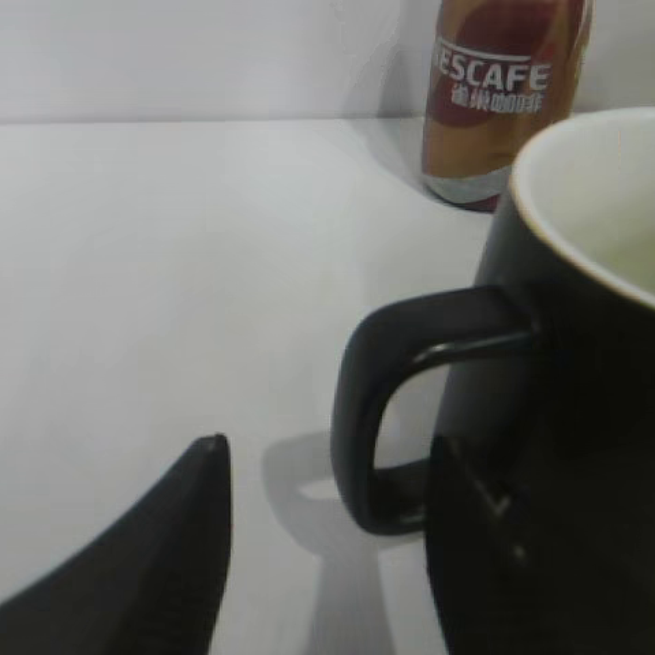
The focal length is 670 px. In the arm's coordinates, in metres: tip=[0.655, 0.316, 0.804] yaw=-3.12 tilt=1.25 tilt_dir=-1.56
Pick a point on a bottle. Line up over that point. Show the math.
Bottle: pixel (508, 55)
Spot straight below the gripper: (319, 592)
Offset right in the picture ≈ 0.065 m
Offset up in the picture ≈ 0.165 m
Picture right, in the arm's axes = (cos(yaw), sin(yaw)) = (cos(-3.12), sin(-3.12)) = (-1.000, -0.022)
Picture up, in the arm's axes = (-sin(yaw), cos(yaw)) = (0.022, -1.000)
Move = offset right * picture right + offset up * picture up = 0.065 * (-1.000, -0.022) + 0.165 * (0.022, -1.000) = (-0.061, -0.166) m
New position = tip + move = (0.655, 0.316) + (-0.061, -0.166) = (0.594, 0.150) m
Distance to move = sqrt((-0.061)^2 + (-0.166)^2) = 0.177 m
Lined up before the move (within 0.02 m)? 0.177 >= 0.02, so no
